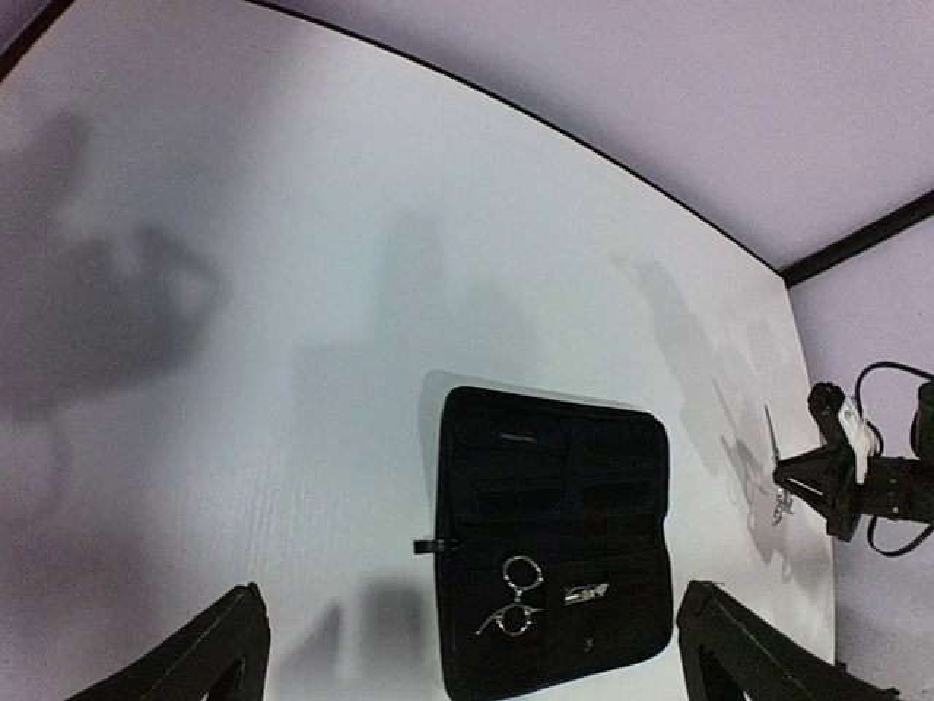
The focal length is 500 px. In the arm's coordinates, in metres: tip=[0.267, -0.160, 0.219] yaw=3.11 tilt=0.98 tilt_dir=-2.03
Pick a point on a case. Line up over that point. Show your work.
Case: at (552, 482)
Going straight down, the gripper lands at: (275, 583)
Error right in the image: about 0.191 m
Error up in the image: about 0.075 m
Image right, in the arm's axes = (cos(yaw), sin(yaw)) = (cos(3.11), sin(3.11)) = (-1.000, 0.032)
Image up, in the arm's axes = (-sin(yaw), cos(yaw)) = (-0.032, -1.000)
Move = error right * image right + error up * image up = 0.191 * (-1.000, 0.032) + 0.075 * (-0.032, -1.000) = (-0.193, -0.069) m
New position = tip + move = (0.267, -0.160) + (-0.193, -0.069) = (0.074, -0.229) m
Length of the move = sqrt((-0.193)^2 + (-0.069)^2) = 0.205 m
Lined up before moving (within 0.02 m)? 0.205 >= 0.02, so no
